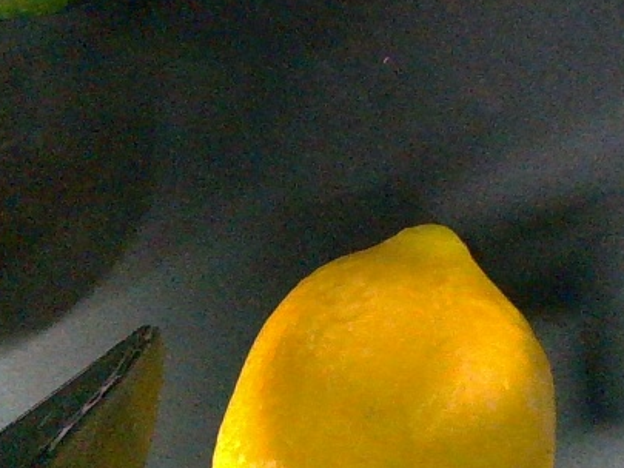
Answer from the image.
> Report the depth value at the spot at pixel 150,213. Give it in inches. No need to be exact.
7
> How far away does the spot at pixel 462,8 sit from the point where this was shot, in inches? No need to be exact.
6
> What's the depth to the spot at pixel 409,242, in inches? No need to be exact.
5
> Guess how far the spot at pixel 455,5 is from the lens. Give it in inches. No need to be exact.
6
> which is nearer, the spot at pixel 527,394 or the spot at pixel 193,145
spot at pixel 527,394
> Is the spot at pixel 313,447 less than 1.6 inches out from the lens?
Nope
